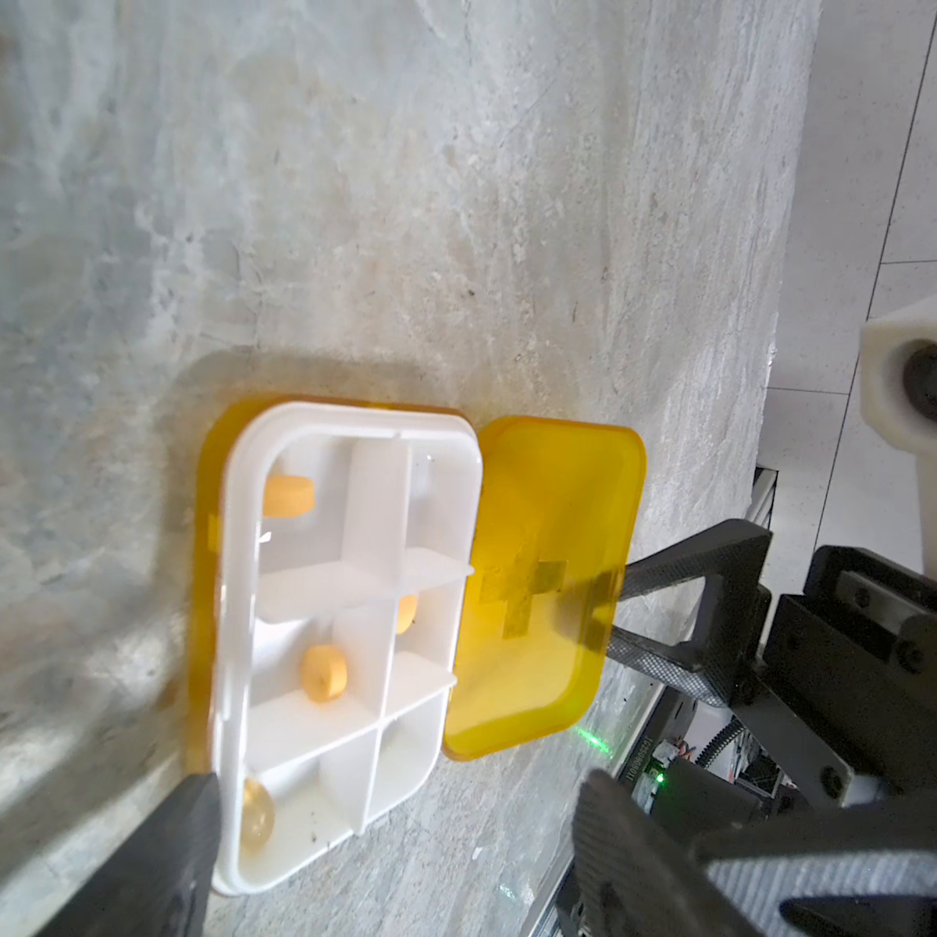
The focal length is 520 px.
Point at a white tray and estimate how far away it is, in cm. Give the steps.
Location: (318, 574)
Edge pixels: (319, 855), (358, 407)
Apparent size = √((358 - 319)² + (855 - 407)²) = 450 px
Actual size ≈ 9.5 cm
Distance = focal length · actual size / apparent size = 520 · 9.5 / 450 = 11.0 cm
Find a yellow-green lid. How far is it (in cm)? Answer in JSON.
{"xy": [515, 629], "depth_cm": 16.2}
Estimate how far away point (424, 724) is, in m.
0.132
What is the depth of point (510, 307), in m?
0.141
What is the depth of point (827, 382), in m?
0.426
